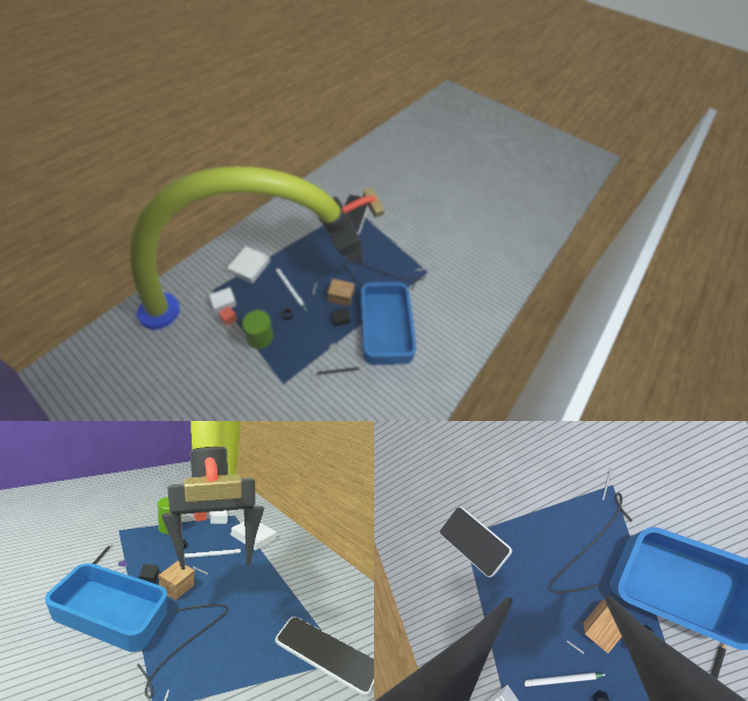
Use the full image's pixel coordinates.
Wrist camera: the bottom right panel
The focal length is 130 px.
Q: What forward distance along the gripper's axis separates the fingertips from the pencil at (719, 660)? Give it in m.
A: 0.020 meters
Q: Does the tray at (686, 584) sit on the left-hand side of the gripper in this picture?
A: No
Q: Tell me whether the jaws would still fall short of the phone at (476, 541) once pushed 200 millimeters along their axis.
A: No
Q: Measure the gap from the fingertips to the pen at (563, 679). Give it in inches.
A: 7.5 inches
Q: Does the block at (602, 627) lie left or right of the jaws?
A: Right
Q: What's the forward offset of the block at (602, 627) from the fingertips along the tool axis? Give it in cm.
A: 3.2 centimeters
